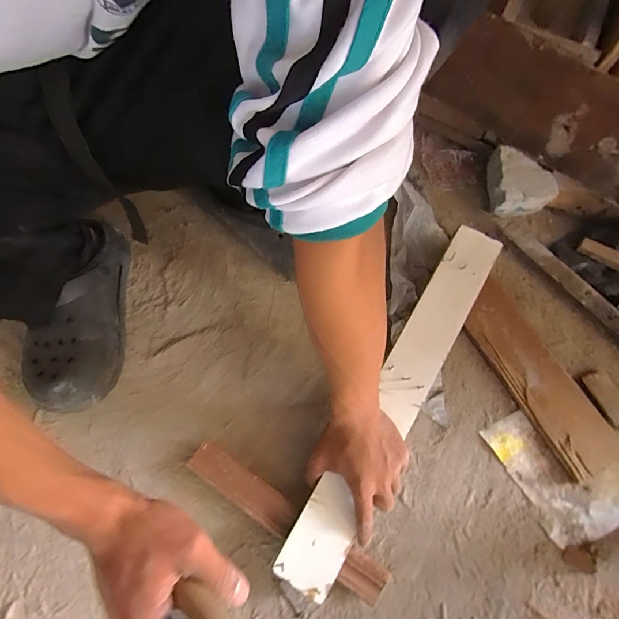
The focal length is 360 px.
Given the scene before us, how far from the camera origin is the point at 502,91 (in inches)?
22.33

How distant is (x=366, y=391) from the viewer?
0.36 m

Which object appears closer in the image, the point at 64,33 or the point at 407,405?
the point at 64,33

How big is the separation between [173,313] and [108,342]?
0.312 feet

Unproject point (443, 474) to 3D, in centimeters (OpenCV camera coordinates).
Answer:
(17.8, 21.9, 48.2)

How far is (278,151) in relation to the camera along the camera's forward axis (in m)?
0.17

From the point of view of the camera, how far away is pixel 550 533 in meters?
0.47

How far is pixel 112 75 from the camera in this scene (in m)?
0.29

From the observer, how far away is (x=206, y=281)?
1.826ft

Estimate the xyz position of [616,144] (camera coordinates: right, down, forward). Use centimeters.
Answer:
(41.8, -22.3, 49.3)

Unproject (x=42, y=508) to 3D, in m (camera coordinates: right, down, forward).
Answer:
(-0.176, 0.131, 0.239)

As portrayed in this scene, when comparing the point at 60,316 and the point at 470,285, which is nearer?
the point at 60,316

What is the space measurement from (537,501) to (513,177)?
1.510ft

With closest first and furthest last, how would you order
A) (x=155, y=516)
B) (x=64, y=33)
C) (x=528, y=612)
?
1. (x=64, y=33)
2. (x=155, y=516)
3. (x=528, y=612)

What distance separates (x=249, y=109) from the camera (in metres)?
0.18

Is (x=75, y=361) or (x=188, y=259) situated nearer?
(x=75, y=361)

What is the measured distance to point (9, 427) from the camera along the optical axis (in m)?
0.25

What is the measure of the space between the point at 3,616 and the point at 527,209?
0.89 metres

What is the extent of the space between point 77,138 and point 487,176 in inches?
22.65

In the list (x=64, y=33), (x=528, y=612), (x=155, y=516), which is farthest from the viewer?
(x=528, y=612)

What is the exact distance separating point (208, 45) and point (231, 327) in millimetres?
353

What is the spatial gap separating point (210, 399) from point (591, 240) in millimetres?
628

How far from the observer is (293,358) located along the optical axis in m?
0.52
